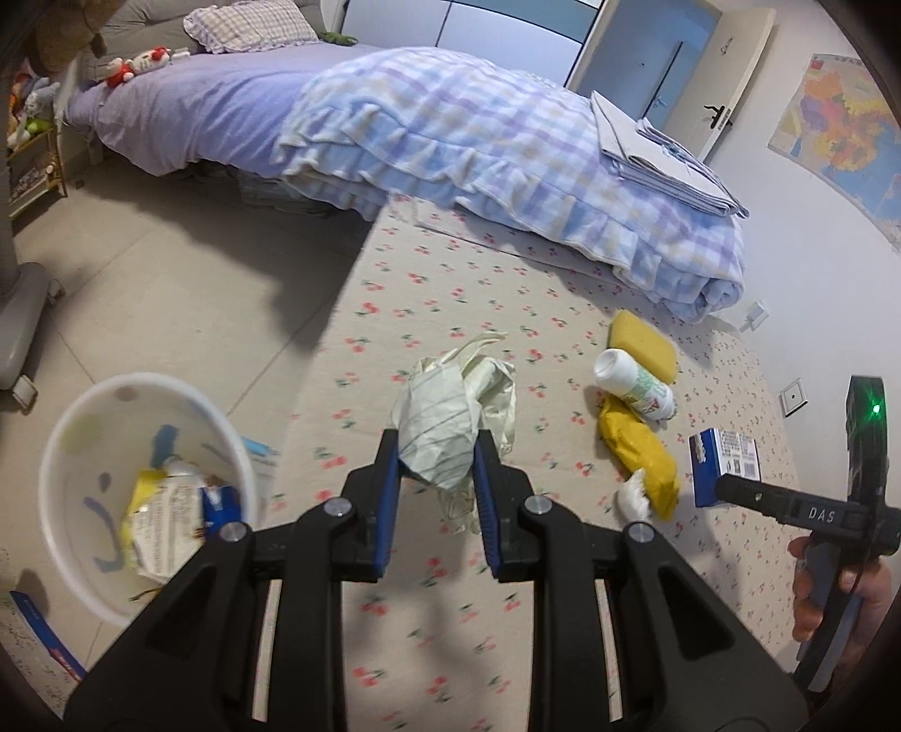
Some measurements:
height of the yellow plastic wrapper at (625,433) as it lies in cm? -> 1.7
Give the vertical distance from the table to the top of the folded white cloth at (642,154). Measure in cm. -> 20.3
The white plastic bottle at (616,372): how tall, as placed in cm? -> 5.2
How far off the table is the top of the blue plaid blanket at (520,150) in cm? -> 17.7
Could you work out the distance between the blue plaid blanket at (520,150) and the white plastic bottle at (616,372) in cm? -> 27.8
